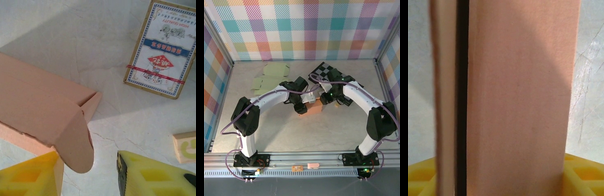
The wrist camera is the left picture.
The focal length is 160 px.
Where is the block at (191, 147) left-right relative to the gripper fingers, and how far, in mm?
Right: 111 millimetres

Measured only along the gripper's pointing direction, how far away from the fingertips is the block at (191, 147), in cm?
6.4 centimetres

